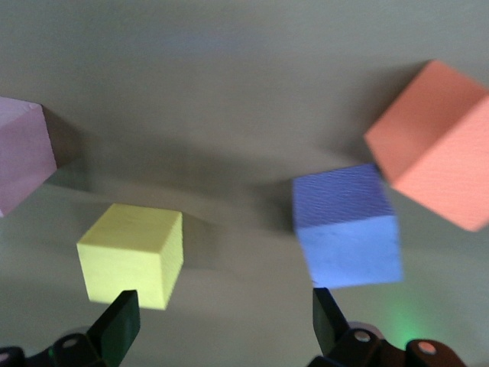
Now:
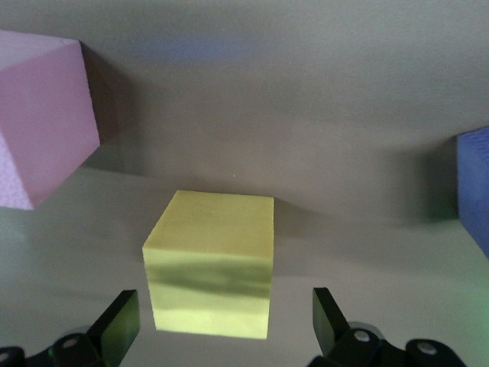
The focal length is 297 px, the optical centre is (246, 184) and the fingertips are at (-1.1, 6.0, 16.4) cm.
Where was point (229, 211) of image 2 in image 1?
[145, 220]
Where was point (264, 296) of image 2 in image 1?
[160, 279]
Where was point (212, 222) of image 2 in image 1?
[130, 228]
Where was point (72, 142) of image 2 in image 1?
[34, 171]
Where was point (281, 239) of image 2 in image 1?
[190, 242]
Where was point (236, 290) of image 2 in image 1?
[141, 274]
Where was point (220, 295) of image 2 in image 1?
[131, 278]
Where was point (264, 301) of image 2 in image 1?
[160, 283]
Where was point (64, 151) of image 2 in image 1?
[27, 178]
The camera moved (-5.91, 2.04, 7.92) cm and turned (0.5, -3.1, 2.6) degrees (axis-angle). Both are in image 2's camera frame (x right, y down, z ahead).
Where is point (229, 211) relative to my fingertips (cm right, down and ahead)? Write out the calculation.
In image 1: (145, 220)
Lens distortion: small
Corrected for the turn = (145, 220) rotated by (-0.5, 3.1, -2.6) degrees = (164, 226)
Disparity in x = 164 - 229 = -65 px
Pixels from centre = 164 - 246 = -82 px
Depth = (focal length * move right - pixels from centre * move ahead) / disparity = (297 * (-5.91) - (-82) * 7.92) / (-65) = (-1755.27 - (-649.44)) / (-65) = -1105.83 / (-65) = 17.0 cm
Right of the camera = (x - centre x) * depth / focal length = (229 - 246) * 17.0 / 297 = -1.0 cm
Down from the camera = (y - centre y) * depth / focal length = (211 - 184) * 17.0 / 297 = 1.5 cm
Offset = (right, down, depth) - fingertips = (-1.0, 1.5, 17.0) - (-1.1, 6.0, 16.4) = (0.1, -4.5, 0.6) cm
Would closing now pinch that exact spot? no
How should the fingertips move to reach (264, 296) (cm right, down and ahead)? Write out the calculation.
In image 1: (160, 279)
Lens distortion: small
Corrected for the turn = (160, 279) rotated by (-0.5, 3.1, -2.6) degrees = (181, 284)
Disparity in x = 181 - 264 = -83 px
Pixels from centre = 181 - 246 = -65 px
Depth = (focal length * move right - pixels from centre * move ahead) / disparity = (297 * (-5.91) - (-65) * 7.92) / (-83) = (-1755.27 - (-514.8)) / (-83) = -1240.47 / (-83) = 14.9 cm
Right of the camera = (x - centre x) * depth / focal length = (264 - 246) * 14.9 / 297 = 0.9 cm
Down from the camera = (y - centre y) * depth / focal length = (296 - 184) * 14.9 / 297 = 5.6 cm
Offset = (right, down, depth) - fingertips = (0.9, 5.6, 14.9) - (-1.1, 6.0, 16.4) = (2.0, -0.4, -1.5) cm
Would closing now pinch that exact spot? maybe
